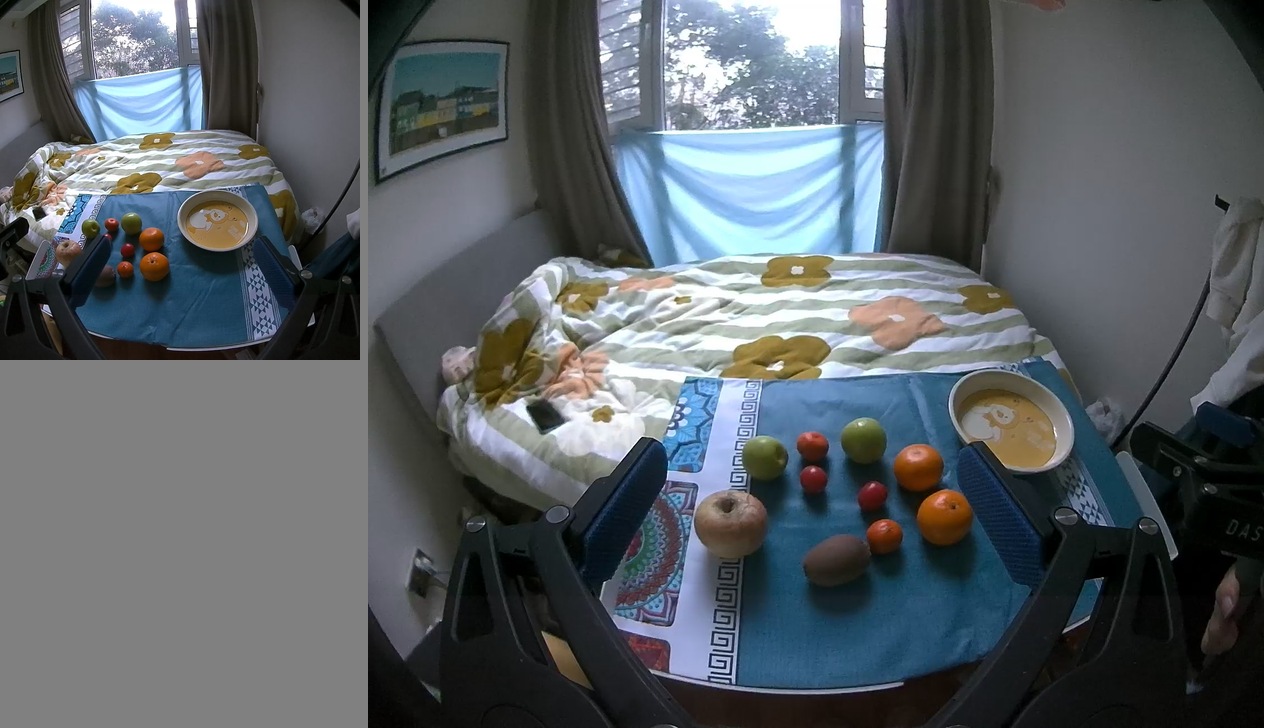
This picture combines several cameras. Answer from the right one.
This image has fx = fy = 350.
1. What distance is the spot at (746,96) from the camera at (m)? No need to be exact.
The depth is 1.28 m.
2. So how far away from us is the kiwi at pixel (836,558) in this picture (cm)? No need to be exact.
It's about 27 cm away.
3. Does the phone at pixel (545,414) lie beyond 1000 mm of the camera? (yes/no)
No.
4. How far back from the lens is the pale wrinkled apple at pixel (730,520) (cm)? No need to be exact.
Roughly 27 cm.
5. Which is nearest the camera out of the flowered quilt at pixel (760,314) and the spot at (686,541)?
That's the spot at (686,541).
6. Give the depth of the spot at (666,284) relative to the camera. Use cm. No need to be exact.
Its depth is about 118 cm.
